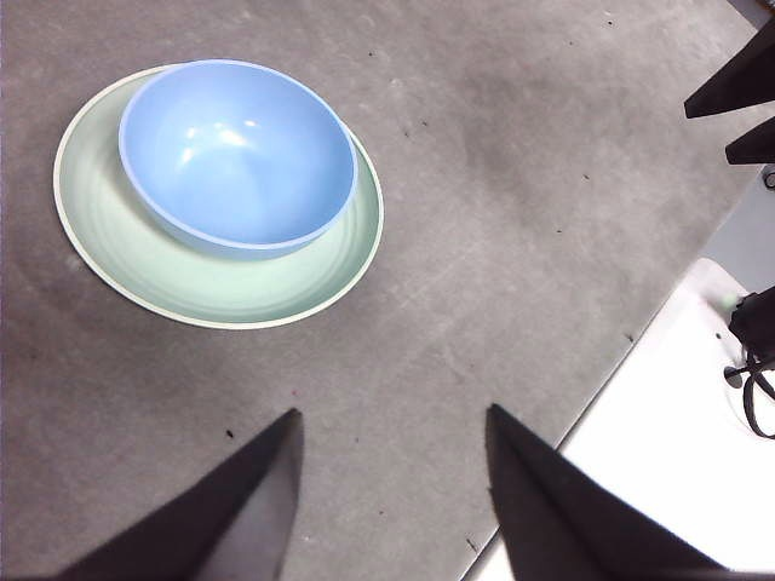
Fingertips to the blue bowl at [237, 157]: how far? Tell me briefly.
31.1 centimetres.
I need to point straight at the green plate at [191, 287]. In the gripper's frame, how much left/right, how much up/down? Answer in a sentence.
Shift 12.4 centimetres to the left and 4.3 centimetres down.
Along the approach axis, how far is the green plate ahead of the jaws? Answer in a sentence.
I'd say 20.7 centimetres.
